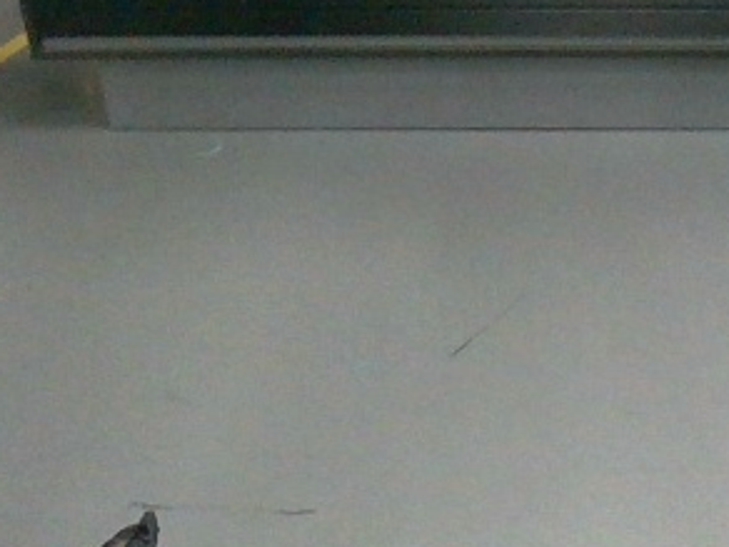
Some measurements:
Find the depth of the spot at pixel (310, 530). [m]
0.946
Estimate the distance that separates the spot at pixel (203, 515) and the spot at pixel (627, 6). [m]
1.104
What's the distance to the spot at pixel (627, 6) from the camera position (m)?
1.629
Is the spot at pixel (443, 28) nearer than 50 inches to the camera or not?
no
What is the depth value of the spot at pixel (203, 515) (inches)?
38.4
